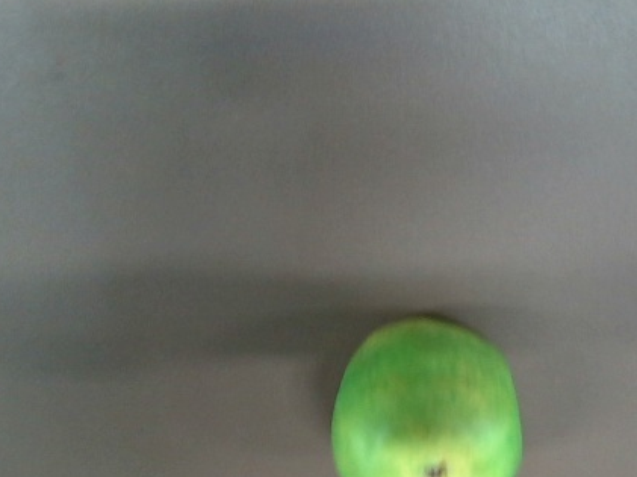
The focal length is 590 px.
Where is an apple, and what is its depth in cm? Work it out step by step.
Position in the image: (424, 414)
Edge pixels: (332, 425), (519, 425)
Size in the image = 519 − 332 = 187 px
Physical size ≈ 7.2 cm
Distance = focal length × physical size / size in the image = 590 × 7.2 / 187 = 22.7 cm
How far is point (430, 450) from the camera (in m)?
0.210
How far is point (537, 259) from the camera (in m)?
0.243
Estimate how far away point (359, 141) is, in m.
0.223
